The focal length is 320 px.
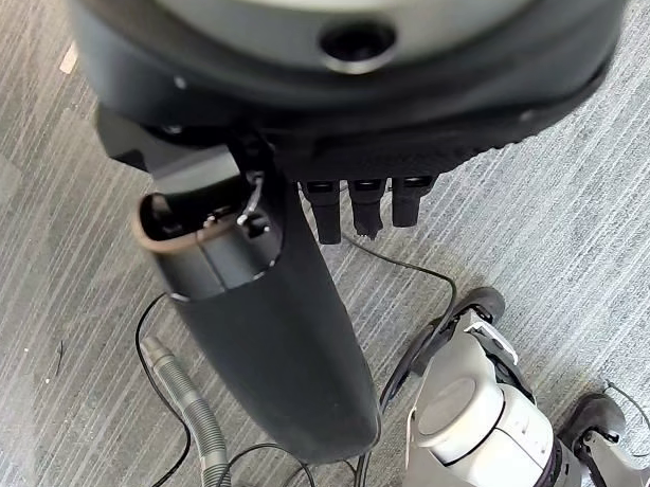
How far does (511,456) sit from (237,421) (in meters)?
0.58

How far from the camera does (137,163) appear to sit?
0.07 meters

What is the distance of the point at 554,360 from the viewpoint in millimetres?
524

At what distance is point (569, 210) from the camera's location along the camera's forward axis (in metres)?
0.53

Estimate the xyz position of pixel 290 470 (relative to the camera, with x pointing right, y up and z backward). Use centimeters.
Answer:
(-6.8, -45.1, -61.4)

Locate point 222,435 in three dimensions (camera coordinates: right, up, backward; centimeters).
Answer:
(-21.1, -39.8, -64.4)

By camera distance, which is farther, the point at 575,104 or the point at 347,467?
the point at 347,467

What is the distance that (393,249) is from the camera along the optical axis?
59.0 cm

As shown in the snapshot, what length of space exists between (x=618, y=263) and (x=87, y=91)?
1171 mm

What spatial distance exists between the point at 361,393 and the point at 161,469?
83.5 centimetres

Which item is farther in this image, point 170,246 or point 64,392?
point 64,392

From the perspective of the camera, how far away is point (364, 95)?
0.05 metres

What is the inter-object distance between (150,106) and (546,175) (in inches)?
25.11

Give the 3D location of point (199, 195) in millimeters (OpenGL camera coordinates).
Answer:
(-25, 10, -65)

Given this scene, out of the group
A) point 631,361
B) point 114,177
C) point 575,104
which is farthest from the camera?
point 114,177

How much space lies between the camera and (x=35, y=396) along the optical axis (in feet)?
2.63

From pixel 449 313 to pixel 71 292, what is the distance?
873 millimetres

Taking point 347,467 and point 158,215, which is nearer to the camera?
point 158,215

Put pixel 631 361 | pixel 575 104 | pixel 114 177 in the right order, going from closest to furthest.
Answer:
1. pixel 575 104
2. pixel 631 361
3. pixel 114 177

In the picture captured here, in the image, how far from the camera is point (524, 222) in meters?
0.55

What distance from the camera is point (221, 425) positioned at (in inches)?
25.73

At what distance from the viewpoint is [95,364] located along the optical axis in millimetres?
751

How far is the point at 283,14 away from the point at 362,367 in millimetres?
90
